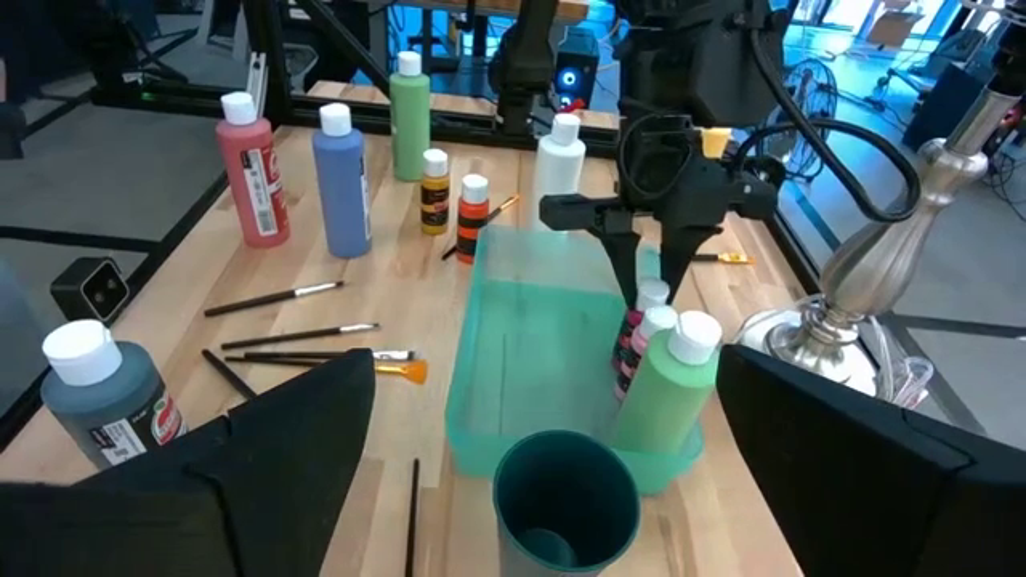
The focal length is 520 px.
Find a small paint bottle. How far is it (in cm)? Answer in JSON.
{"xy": [436, 159], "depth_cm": 56.9}
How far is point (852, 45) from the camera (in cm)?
436.4
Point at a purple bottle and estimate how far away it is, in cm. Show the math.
Pixel: (337, 138)
Edges: (317, 182), (364, 178)
Size in the image = √((364 - 317)² + (182 - 178)²) = 47 px
Real size ≈ 4.6 cm
Distance from the camera = focal length × real size / size in the image = 520 × 4.6 / 47 = 50.9 cm
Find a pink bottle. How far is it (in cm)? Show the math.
Pixel: (244, 130)
Edges: (233, 93), (274, 245)
Size in the image = √((274 - 233)² + (245 - 93)²) = 157 px
Real size ≈ 16.3 cm
Distance from the camera = focal length × real size / size in the image = 520 × 16.3 / 157 = 54.0 cm
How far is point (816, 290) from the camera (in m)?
0.606
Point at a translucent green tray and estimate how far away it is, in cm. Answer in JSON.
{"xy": [533, 375], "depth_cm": 48.2}
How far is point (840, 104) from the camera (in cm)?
363.7
